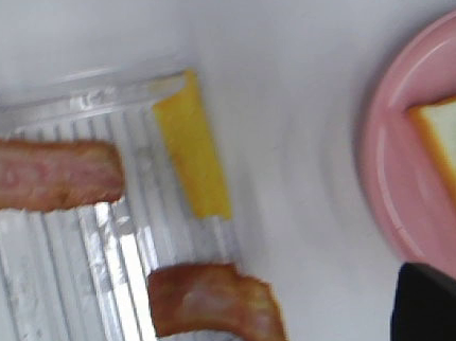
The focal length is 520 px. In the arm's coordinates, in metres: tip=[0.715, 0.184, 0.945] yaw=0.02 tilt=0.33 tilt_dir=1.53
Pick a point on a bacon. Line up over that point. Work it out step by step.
Bacon: pixel (192, 295)
Where the gripper would land: (172, 202)
Gap right in the image ≈ 0.014 m
Gap up in the image ≈ -0.058 m
Image right, in the arm's axes = (cos(yaw), sin(yaw)) = (cos(0.02), sin(0.02)) = (1.000, 0.020)
Image up, in the arm's axes = (-sin(yaw), cos(yaw)) = (-0.020, 1.000)
Move = gap right * image right + gap up * image up = 0.014 * (1.000, 0.020) + (-0.058) * (-0.020, 1.000) = (0.015, -0.058) m
Target = tip + move = (0.715, 0.184) + (0.015, -0.058) = (0.730, 0.126) m
Distance to move = sqrt(0.015^2 + (-0.058)^2) = 0.060 m
Lined up to begin with (within 0.02 m)? 0.060 >= 0.02, so no
